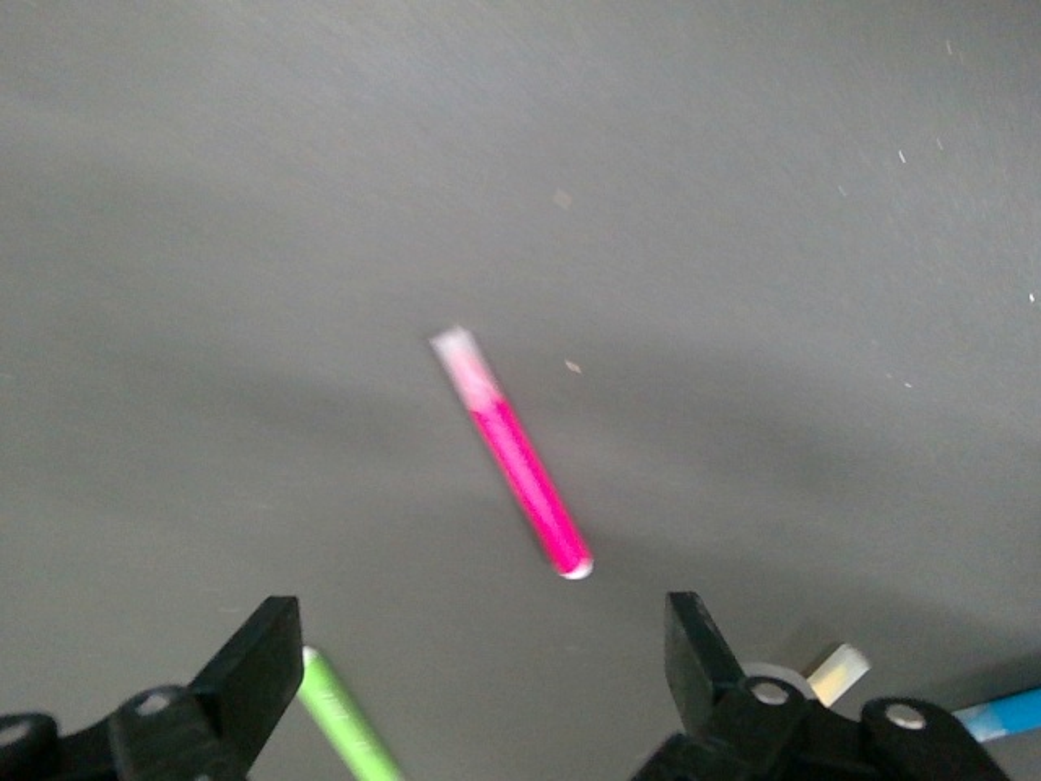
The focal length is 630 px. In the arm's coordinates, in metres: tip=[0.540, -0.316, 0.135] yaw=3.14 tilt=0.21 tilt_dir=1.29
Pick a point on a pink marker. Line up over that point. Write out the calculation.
Pink marker: at (467, 370)
Where the gripper would land: (518, 453)
Offset right in the picture ~ -0.022 m
Offset up in the picture ~ 0.039 m
Picture right, in the arm's axes = (cos(yaw), sin(yaw)) = (cos(3.14), sin(3.14)) = (-1.000, 0.002)
Picture up, in the arm's axes = (-sin(yaw), cos(yaw)) = (-0.002, -1.000)
Move = offset right * picture right + offset up * picture up = -0.022 * (-1.000, 0.002) + 0.039 * (-0.002, -1.000) = (0.022, -0.039) m
New position = tip + move = (0.540, -0.316) + (0.022, -0.039) = (0.562, -0.355) m
Length of the move = sqrt(0.022**2 + (-0.039)**2) = 0.045 m
Lined up before moving (within 0.02 m)? 0.045 >= 0.02, so no
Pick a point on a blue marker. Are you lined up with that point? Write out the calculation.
Blue marker: at (1014, 715)
Where the gripper would land: (518, 453)
Offset right in the picture ~ 0.251 m
Offset up in the picture ~ -0.147 m
Picture right, in the arm's axes = (cos(yaw), sin(yaw)) = (cos(3.14), sin(3.14)) = (-1.000, 0.002)
Picture up, in the arm's axes = (-sin(yaw), cos(yaw)) = (-0.002, -1.000)
Move = offset right * picture right + offset up * picture up = 0.251 * (-1.000, 0.002) + (-0.147) * (-0.002, -1.000) = (-0.251, 0.148) m
New position = tip + move = (0.540, -0.316) + (-0.251, 0.148) = (0.289, -0.168) m
Length of the move = sqrt((-0.251)**2 + 0.148**2) = 0.291 m
Lined up (within 0.02 m)? 0.291 >= 0.02, so no
